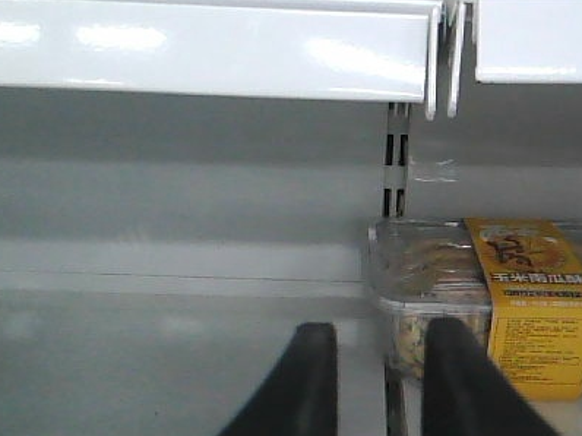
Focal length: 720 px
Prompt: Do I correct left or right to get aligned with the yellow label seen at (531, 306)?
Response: Right.

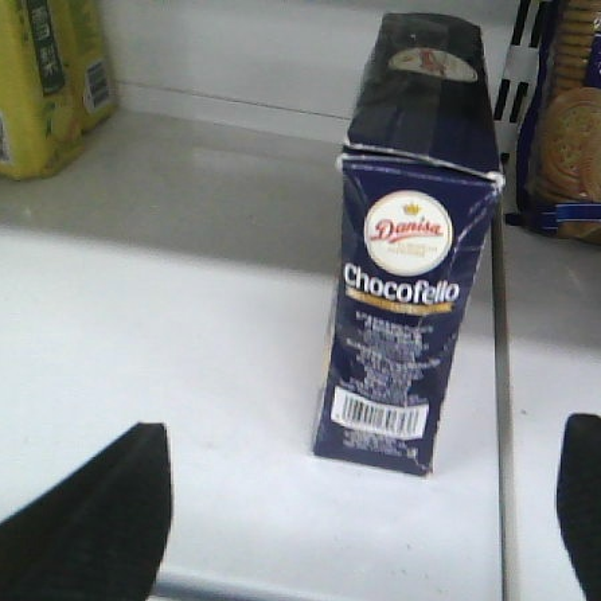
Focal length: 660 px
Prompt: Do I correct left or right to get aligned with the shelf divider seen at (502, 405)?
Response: Right.

